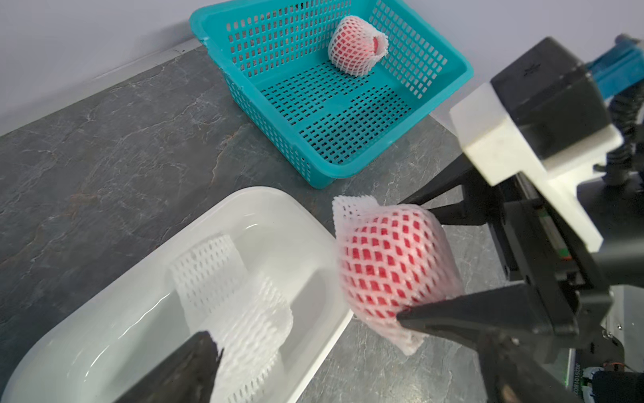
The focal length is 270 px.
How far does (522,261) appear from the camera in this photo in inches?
4.84

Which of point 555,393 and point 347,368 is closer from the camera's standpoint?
point 555,393

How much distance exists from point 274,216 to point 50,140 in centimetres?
26.6

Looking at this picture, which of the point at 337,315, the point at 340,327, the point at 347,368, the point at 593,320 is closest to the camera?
the point at 593,320

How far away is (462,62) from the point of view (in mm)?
412

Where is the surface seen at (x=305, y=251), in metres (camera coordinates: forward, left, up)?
(0.324, 0.018, -0.055)

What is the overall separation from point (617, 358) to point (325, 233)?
0.476 m

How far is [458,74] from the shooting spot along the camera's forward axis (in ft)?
1.374

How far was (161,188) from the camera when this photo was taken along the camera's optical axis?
1.089ft

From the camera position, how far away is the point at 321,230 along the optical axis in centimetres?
28.4

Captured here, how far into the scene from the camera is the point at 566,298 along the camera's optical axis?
0.119m

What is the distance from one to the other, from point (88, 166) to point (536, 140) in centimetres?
41.4

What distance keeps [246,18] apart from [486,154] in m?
0.371

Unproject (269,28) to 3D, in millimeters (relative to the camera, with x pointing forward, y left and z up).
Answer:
(389, 74, 234)

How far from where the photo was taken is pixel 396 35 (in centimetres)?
46.3

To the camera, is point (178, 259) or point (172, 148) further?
point (172, 148)

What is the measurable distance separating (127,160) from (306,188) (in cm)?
21.5

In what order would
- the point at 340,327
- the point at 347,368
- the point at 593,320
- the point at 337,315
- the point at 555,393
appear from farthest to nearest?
the point at 347,368
the point at 337,315
the point at 340,327
the point at 593,320
the point at 555,393

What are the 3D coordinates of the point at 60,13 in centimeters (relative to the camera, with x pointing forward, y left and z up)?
(32.1, 29.5, 20.0)

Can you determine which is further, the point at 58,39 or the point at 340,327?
the point at 58,39

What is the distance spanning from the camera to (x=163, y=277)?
26.6 cm

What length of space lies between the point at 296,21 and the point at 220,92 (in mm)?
155

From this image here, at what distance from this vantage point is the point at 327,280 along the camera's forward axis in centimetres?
32.3
